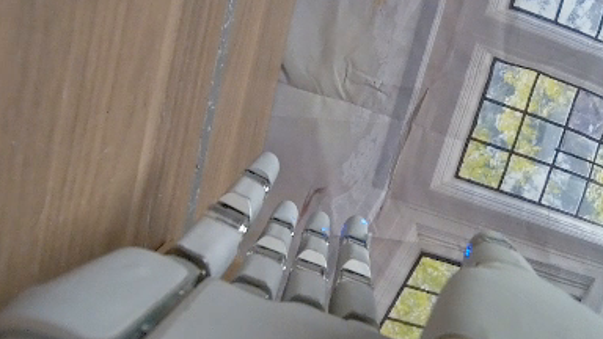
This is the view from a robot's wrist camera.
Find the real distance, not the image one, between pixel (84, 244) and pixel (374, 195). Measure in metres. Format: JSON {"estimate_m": 0.409}
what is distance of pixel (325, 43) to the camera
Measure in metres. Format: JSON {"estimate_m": 0.523}
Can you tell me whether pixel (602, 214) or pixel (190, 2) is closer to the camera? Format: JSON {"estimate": "pixel (190, 2)"}
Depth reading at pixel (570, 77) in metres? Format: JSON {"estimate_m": 0.495}
